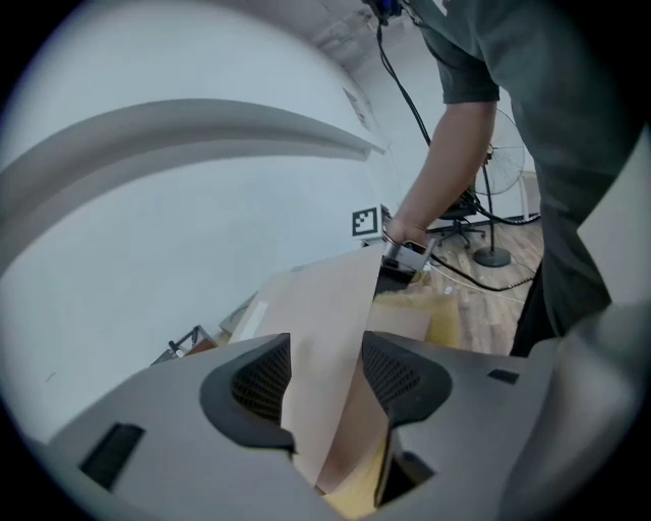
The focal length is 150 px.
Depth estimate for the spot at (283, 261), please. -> I'd say 66.9 cm.
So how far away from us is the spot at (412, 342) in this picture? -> Maybe 7.0 cm.
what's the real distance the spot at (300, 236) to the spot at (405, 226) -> Estimated: 57.3 cm.
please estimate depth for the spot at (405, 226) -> Close to 26.1 cm.
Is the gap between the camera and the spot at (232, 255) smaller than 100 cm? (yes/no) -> yes
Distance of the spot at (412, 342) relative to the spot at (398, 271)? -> They're about 24.4 cm apart.
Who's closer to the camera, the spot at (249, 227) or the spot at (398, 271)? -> Closer: the spot at (398, 271)
